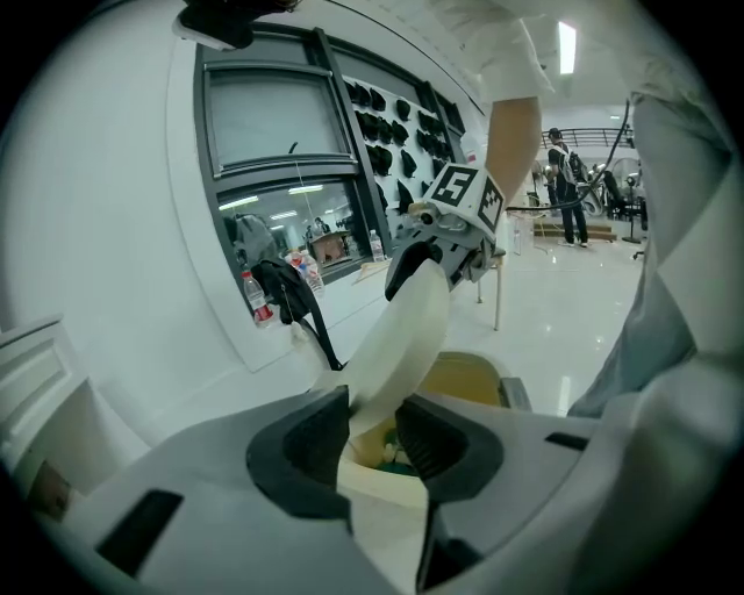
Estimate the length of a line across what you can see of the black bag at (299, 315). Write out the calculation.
True size: about 13.5 cm
Edge pixels: (286, 324), (316, 305)
Size in the image = sqrt((316 - 286)^2 + (324 - 305)^2) = 36 px
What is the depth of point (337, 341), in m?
0.74
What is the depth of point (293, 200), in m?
0.93
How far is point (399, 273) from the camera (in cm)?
26.8
